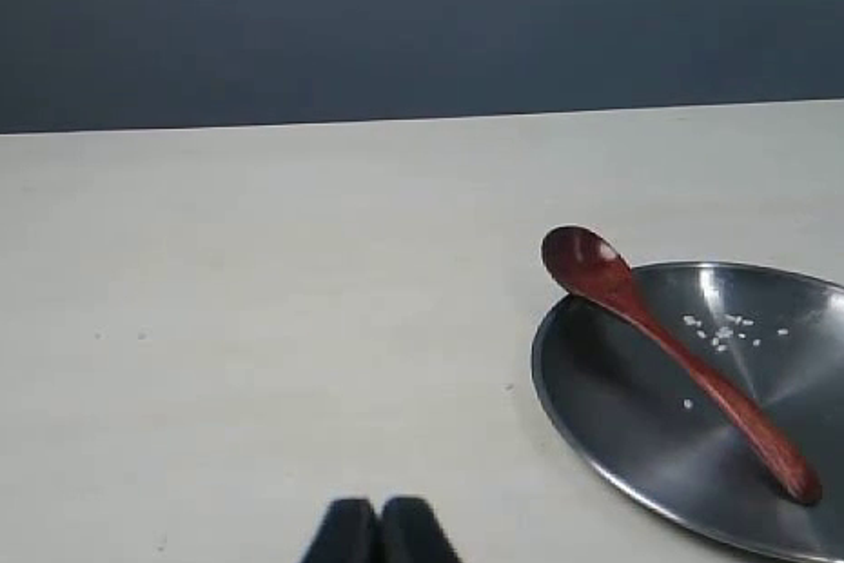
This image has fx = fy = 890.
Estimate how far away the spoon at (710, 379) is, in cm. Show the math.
True size ≈ 17.0 cm
Opposite edges: (551, 233), (819, 480)
Size in the image = √((819 − 551)² + (480 − 233)²) = 364 px
Depth = focal length × true size ÷ size in the image = 890 × 17.0 ÷ 364 = 41.6 cm
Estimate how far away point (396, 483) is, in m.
0.357
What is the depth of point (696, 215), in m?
0.549
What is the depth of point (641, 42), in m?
0.864
